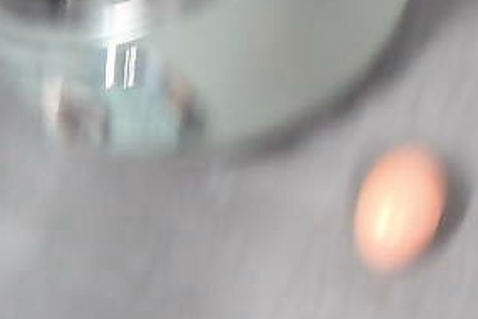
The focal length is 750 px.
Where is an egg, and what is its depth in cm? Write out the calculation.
Location: (405, 190)
Edges: (360, 195), (439, 222)
Size in the image = √((439 - 360)² + (222 - 195)²) = 83 px
Physical size ≈ 4.2 cm
Distance from the camera = focal length · physical size / size in the image = 750 · 4.2 / 83 = 38.0 cm
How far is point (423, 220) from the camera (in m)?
0.373
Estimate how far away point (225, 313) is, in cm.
42.1
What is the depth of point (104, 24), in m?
0.334
